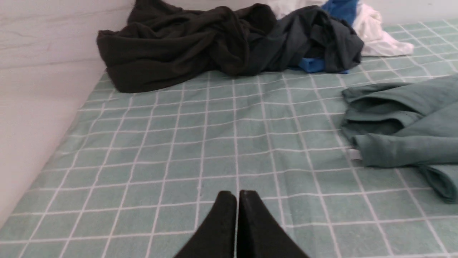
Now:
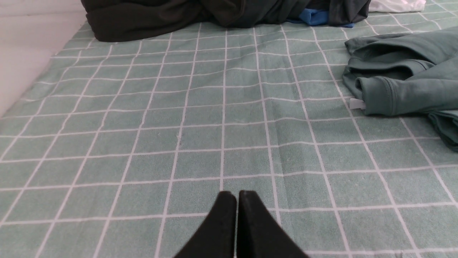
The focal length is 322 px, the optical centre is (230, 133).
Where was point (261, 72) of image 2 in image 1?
[268, 122]
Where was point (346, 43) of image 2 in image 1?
[342, 92]
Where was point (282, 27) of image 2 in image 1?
[283, 75]
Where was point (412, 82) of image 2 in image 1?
[401, 140]
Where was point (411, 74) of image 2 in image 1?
[402, 127]
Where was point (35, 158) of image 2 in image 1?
[75, 210]
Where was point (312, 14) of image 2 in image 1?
[310, 63]
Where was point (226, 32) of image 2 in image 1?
[233, 81]
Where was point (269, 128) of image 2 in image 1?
[278, 179]
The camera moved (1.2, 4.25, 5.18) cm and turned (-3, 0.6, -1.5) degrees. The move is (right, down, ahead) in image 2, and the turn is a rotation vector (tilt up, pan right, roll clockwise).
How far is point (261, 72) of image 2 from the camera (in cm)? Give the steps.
In image 1: (268, 122)
Lens distortion: small
Corrected for the turn = (268, 122) rotated by (3, -0.6, 1.5) degrees = (265, 106)
Parallax in y = 106 − 72 = 34 px
Pixels from centre = 106 − 133 = -27 px
Depth = (focal length × move down − pixels from centre × move ahead) ÷ parallax = (322 × 4.25 − (-27) × 5.18) ÷ 34 = (1368.5 − (-139.86)) ÷ 34 = 1508.36 ÷ 34 = 44.4 cm
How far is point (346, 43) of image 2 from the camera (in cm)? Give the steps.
In image 1: (342, 92)
Lens distortion: small
Corrected for the turn = (342, 92) rotated by (3, -0.6, 1.5) degrees = (340, 78)
Parallax in y = 78 − 43 = 35 px
Pixels from centre = 78 − 133 = -55 px
Depth = (focal length × move down − pixels from centre × move ahead) ÷ parallax = (322 × 4.25 − (-55) × 5.18) ÷ 35 = (1368.5 − (-284.9)) ÷ 35 = 1653.4 ÷ 35 = 47.2 cm
